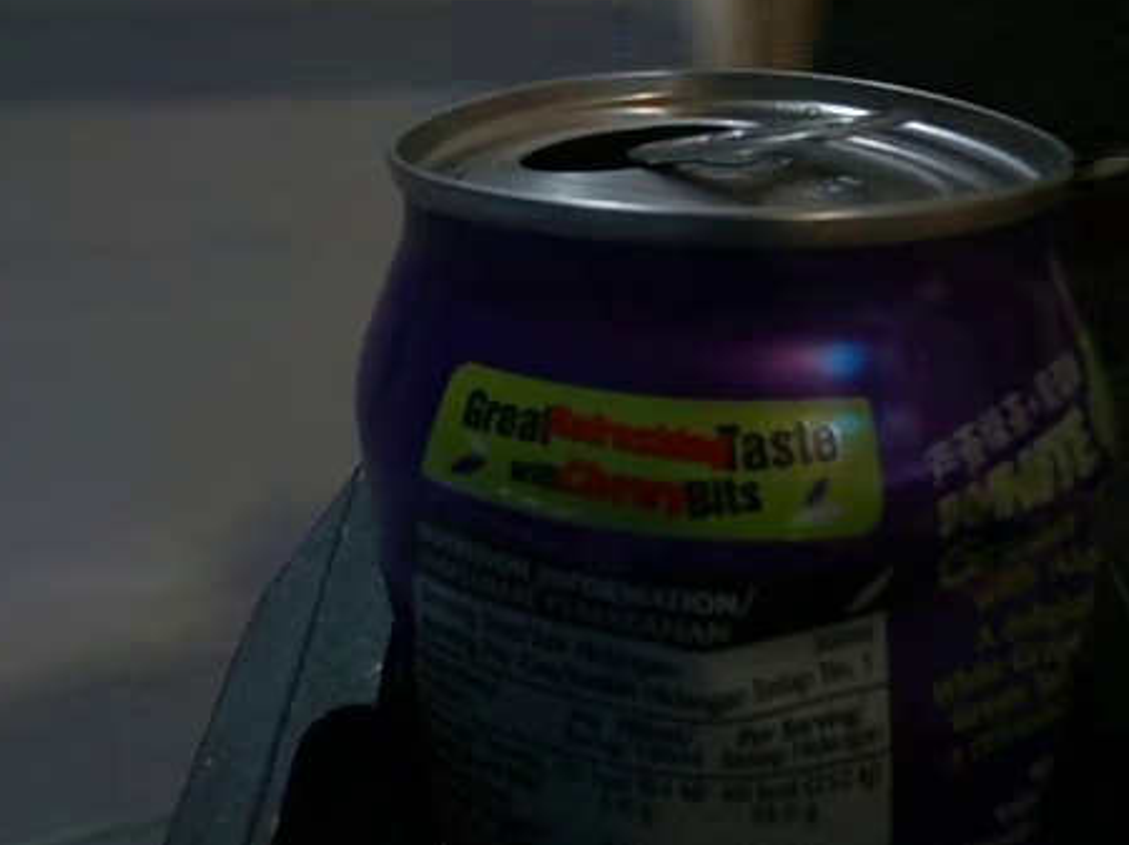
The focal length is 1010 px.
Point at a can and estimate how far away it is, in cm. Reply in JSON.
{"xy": [731, 404], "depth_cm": 5.8}
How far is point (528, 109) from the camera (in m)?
0.089
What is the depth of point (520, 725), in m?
0.063
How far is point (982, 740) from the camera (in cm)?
6.4
